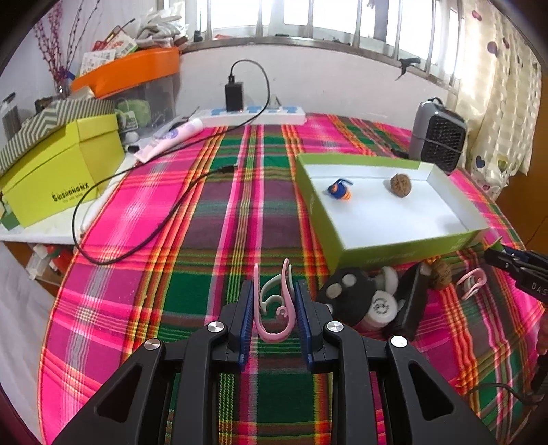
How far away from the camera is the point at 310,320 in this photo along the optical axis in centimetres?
8.2

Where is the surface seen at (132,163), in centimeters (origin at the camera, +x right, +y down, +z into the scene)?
(-25.2, -12.4, 30.0)

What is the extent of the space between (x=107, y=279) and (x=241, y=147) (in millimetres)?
272

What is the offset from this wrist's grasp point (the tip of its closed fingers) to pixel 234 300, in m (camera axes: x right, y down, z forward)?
(-0.030, 0.016, 0.021)

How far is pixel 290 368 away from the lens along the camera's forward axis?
0.12 meters

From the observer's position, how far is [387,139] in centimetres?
40.7

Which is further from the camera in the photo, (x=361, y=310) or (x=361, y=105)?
(x=361, y=105)

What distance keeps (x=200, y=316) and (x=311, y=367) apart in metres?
0.10

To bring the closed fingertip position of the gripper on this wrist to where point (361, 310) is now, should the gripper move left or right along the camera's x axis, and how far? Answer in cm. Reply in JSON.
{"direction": "right", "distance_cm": 5.7}

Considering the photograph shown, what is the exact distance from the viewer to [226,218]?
20.9 centimetres

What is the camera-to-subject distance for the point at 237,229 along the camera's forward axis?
199 millimetres

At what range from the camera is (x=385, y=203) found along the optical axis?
23.3 cm

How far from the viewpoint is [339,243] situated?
0.468ft

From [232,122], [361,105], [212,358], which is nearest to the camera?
[212,358]

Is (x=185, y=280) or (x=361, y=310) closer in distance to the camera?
(x=361, y=310)

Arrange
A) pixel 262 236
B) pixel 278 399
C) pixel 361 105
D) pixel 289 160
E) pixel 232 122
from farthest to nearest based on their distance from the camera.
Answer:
pixel 361 105 > pixel 232 122 > pixel 289 160 > pixel 262 236 > pixel 278 399

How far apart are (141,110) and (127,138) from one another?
0.07m

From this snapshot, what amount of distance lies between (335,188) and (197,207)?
6.02 inches

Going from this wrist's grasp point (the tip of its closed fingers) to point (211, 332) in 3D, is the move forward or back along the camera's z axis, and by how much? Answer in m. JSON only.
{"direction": "back", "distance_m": 0.057}

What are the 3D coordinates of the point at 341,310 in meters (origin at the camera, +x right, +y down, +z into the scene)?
(0.045, 0.052, 0.130)

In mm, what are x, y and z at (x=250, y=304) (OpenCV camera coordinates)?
(-12, 36, 102)

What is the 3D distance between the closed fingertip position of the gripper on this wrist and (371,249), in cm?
7.5

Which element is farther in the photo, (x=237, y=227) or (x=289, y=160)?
(x=289, y=160)

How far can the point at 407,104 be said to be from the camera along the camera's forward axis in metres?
0.50

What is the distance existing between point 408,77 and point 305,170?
619 mm

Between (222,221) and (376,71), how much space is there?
630 mm

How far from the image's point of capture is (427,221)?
0.710 ft
